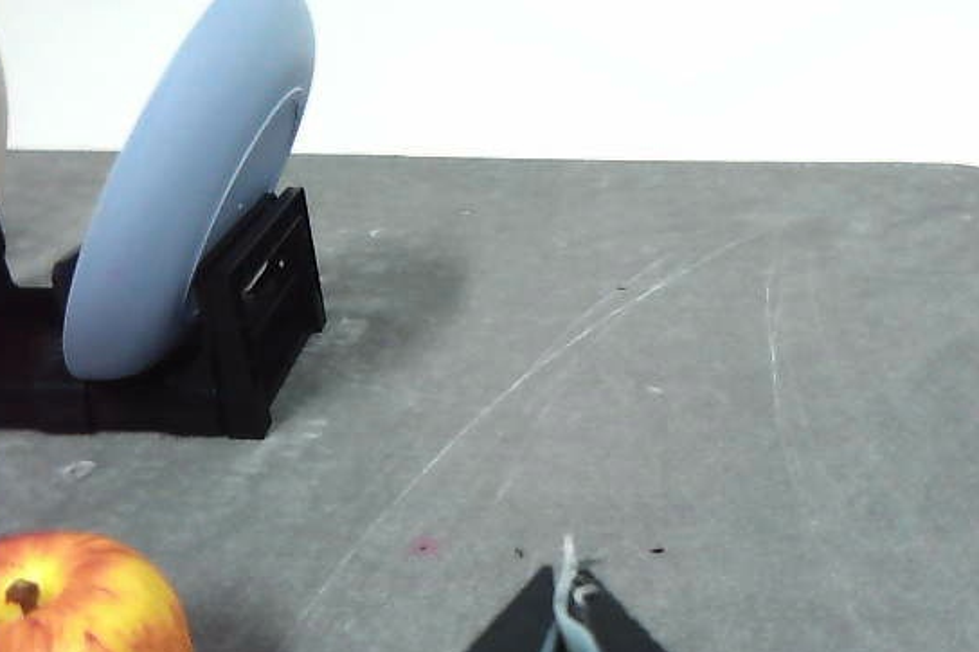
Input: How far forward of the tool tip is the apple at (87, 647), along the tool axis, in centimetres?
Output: About 4.8 centimetres along the axis.
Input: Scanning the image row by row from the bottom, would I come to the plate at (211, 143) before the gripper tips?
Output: No.
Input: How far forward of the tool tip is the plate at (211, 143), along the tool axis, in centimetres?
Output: About 19.1 centimetres along the axis.
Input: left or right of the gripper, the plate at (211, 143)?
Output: Left for the plate at (211, 143).
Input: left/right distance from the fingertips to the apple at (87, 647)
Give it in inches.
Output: Roughly 4.5 inches to the left.
